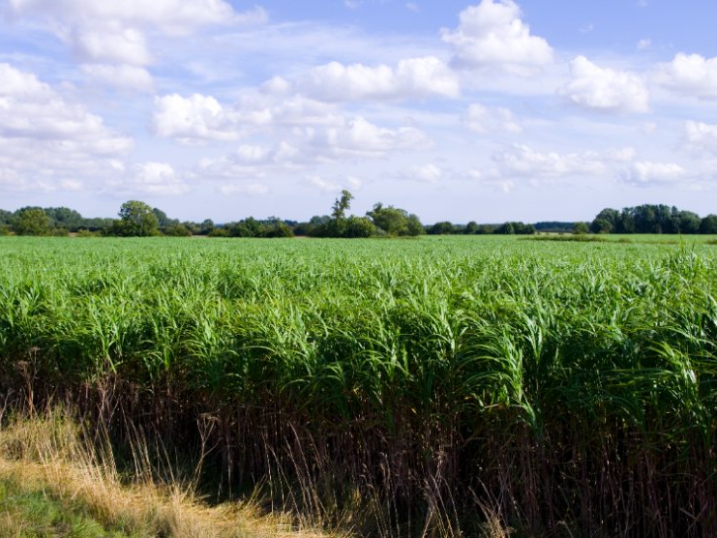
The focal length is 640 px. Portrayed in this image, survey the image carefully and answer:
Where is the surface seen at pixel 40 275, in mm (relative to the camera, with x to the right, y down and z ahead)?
(-6271, 125, 12576)

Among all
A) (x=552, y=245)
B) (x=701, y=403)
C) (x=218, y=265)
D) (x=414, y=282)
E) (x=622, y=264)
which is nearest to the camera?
(x=701, y=403)

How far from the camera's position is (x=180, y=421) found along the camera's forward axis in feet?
24.2

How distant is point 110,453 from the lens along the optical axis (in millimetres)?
6510

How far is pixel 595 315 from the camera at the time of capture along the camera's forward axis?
19.3ft

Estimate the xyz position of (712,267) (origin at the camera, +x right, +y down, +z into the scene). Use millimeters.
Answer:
(5492, -22, 9959)

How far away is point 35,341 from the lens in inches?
317

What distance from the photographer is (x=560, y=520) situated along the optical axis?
16.5 feet

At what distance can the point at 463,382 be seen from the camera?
5.28m

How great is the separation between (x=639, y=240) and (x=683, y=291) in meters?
62.3

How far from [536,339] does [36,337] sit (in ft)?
20.7

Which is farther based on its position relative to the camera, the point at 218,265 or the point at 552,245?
the point at 552,245

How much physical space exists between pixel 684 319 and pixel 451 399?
78.1 inches

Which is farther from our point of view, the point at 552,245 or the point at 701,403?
the point at 552,245

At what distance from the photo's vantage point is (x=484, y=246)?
122ft

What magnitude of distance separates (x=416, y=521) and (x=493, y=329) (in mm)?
1756

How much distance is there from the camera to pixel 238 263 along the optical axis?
1557 cm

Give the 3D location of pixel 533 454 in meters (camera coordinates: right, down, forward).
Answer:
(1.39, 1.47, 5.09)

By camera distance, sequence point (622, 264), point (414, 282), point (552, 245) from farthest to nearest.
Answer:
1. point (552, 245)
2. point (622, 264)
3. point (414, 282)

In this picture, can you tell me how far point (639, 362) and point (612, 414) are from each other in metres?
0.47

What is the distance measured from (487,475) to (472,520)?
38 centimetres

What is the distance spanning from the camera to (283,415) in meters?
6.22

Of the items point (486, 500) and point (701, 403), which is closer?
point (701, 403)
